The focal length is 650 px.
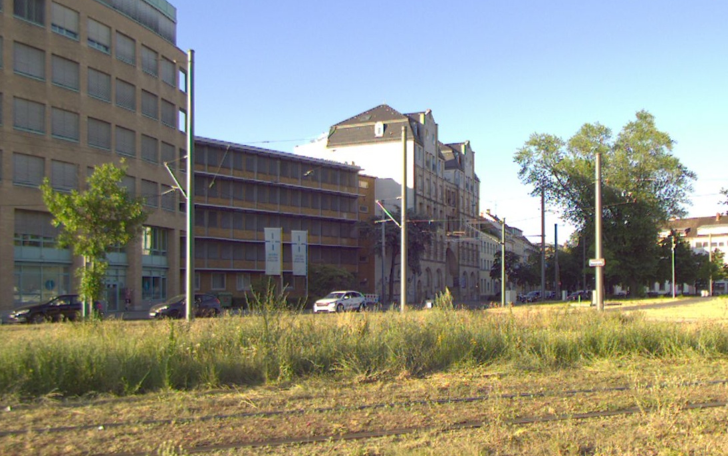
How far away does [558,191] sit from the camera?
7489cm

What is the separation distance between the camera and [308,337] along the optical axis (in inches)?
477

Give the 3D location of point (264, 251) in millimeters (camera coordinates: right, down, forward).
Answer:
(-8766, 2044, 59065)

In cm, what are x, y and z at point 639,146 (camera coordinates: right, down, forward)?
(3148, -889, 7397)

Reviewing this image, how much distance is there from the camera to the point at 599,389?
8187 mm

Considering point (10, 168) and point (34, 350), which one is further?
point (10, 168)

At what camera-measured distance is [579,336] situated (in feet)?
39.4

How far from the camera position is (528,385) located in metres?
8.88

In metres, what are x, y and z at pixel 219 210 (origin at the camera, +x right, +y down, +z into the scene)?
(-15.02, -1.65, 69.47)

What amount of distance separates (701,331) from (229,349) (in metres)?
9.51

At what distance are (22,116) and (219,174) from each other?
84.6 feet

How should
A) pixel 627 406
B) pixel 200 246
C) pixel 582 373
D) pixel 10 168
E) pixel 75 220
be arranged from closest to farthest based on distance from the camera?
pixel 627 406, pixel 582 373, pixel 75 220, pixel 10 168, pixel 200 246

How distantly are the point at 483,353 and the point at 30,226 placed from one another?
139 ft

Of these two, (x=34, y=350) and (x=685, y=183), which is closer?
(x=34, y=350)

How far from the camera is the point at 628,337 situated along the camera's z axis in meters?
12.3

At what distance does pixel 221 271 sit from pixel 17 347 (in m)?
61.7

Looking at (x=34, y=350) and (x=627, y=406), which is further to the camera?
(x=34, y=350)

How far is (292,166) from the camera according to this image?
7678cm

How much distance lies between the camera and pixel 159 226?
58831 mm

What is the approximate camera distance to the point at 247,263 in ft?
234

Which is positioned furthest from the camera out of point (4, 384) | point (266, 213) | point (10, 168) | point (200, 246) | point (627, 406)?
point (266, 213)

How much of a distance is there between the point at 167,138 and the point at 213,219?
12.7 m

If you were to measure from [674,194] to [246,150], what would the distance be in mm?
49799
